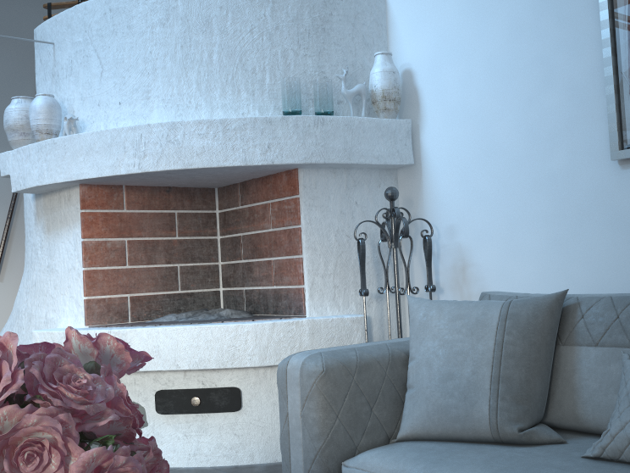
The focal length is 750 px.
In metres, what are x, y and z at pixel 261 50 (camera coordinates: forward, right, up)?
(3.63, -0.26, 0.90)

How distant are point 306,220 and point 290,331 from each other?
0.54 m

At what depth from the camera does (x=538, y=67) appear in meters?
3.15

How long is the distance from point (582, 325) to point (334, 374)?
763 mm

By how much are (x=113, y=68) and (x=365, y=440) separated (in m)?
2.33

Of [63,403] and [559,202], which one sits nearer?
[63,403]

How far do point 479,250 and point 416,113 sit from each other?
787 millimetres

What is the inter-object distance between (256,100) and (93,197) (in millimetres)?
965

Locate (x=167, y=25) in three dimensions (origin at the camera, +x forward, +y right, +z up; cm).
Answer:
(364, -72, 102)

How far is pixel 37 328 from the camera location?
4046 mm

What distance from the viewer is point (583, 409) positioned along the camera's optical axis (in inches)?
85.8

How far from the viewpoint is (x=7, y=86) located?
7.38 m

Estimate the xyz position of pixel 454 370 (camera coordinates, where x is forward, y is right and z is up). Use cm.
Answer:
(224, 42, -40)

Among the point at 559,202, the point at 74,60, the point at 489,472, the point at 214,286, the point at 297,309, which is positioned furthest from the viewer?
the point at 214,286

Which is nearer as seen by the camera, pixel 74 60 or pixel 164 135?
pixel 164 135

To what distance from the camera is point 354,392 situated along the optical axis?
7.66ft

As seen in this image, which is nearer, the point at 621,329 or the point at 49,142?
the point at 621,329

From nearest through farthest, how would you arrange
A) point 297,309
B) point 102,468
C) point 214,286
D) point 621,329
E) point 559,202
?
point 102,468, point 621,329, point 559,202, point 297,309, point 214,286

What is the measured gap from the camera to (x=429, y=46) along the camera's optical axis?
3.65 metres

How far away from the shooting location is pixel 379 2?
12.7 ft

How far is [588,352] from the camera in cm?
221

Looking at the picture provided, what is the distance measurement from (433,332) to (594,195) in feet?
3.42

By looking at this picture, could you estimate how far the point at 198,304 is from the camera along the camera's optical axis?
161 inches
